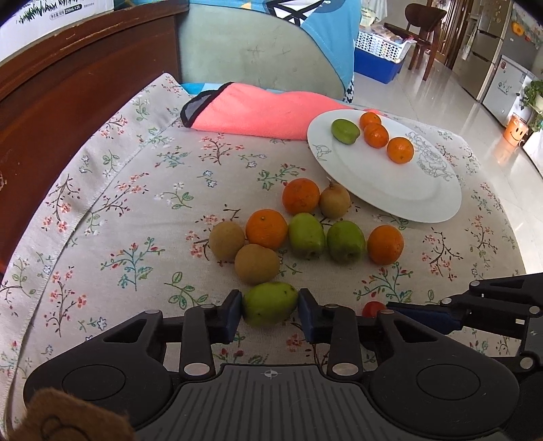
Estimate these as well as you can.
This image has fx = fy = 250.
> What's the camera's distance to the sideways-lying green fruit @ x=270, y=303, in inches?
5.5 in.
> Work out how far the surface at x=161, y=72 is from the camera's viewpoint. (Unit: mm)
332 mm.
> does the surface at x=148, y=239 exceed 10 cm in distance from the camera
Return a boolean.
True
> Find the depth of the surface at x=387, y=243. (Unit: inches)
7.1 in.
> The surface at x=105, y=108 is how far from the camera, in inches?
9.4 in.
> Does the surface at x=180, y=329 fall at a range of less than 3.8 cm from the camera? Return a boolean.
False
